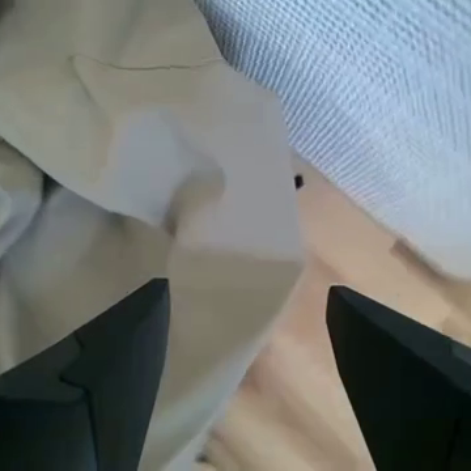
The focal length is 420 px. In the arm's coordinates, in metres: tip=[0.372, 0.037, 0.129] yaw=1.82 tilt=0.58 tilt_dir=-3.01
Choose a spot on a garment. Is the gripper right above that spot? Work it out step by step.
Garment: at (85, 174)
Where the gripper would land: (223, 315)
Gap right in the picture ~ -0.059 m
Gap up in the picture ~ 0.055 m
Picture right, in the arm's axes = (cos(yaw), sin(yaw)) = (cos(1.82), sin(1.82)) = (-0.247, 0.969)
Picture up, in the arm's axes = (-sin(yaw), cos(yaw)) = (-0.969, -0.247)
Move = gap right * picture right + gap up * picture up = -0.059 * (-0.247, 0.969) + 0.055 * (-0.969, -0.247) = (-0.039, -0.071) m
Target = tip + move = (0.372, 0.037) + (-0.039, -0.071) = (0.333, -0.034) m
Distance to move = sqrt((-0.039)**2 + (-0.071)**2) = 0.081 m
Lined up (within 0.02 m)? 0.081 >= 0.02, so no
